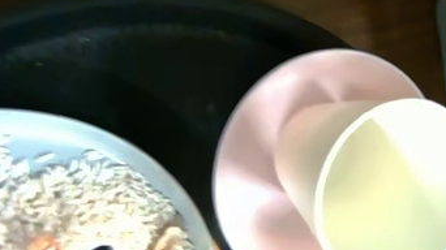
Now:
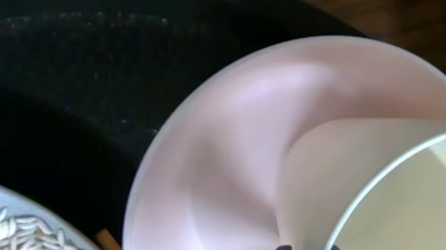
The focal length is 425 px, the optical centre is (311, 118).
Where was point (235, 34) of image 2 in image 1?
[267, 44]
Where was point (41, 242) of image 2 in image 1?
[130, 184]
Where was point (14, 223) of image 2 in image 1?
[113, 169]
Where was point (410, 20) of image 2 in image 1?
[380, 40]
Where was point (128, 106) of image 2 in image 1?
[192, 90]
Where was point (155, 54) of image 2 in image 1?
[213, 55]
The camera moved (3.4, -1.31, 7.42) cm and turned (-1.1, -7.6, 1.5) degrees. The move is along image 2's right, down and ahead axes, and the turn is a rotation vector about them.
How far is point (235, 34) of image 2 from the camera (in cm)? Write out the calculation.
Same point in image 1: (267, 44)
Lens distortion: small
Corrected for the turn = (267, 44) rotated by (1.1, 7.6, -1.5) degrees = (321, 36)
Shift in x = 321 - 235 = 86 px
Pixels from centre = 321 - 311 = 10 px
Depth = (focal length · move right - pixels from centre · move ahead) / shift = (425 · 3.4 - 10 · 7.42) / 86 = (1445 - 74.2) / 86 = 1370.8 / 86 = 15.9 cm
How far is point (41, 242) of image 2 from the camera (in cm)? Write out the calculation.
Same point in image 1: (130, 184)
Lens distortion: small
Corrected for the turn = (130, 184) rotated by (1.1, 7.6, -1.5) degrees = (195, 177)
Shift in x = 195 - 41 = 154 px
Pixels from centre = 195 - 311 = -116 px
Depth = (focal length · move right - pixels from centre · move ahead) / shift = (425 · 3.4 - (-116) · 7.42) / 154 = (1445 - (-860.72)) / 154 = 2305.72 / 154 = 15.0 cm
